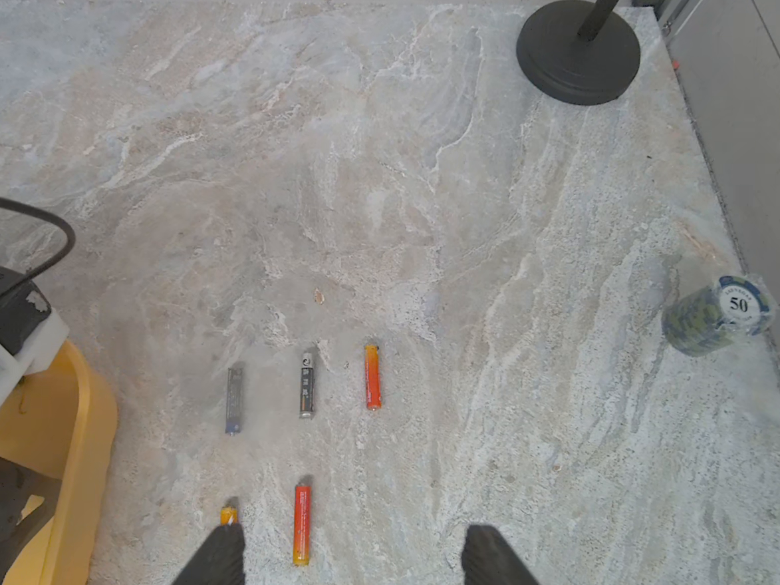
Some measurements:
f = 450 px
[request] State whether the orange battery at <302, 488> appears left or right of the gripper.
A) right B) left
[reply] B)
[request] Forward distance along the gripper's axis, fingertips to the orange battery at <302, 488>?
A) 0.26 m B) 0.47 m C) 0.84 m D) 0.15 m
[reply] D)
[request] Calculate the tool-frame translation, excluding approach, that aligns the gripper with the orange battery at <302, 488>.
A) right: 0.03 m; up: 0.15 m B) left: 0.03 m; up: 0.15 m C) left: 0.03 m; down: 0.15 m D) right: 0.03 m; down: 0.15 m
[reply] C)
